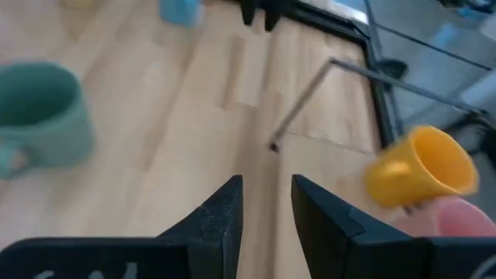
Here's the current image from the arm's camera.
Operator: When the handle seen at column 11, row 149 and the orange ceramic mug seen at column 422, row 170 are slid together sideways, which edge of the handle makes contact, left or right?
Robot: right
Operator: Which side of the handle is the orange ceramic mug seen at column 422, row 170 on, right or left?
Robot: right
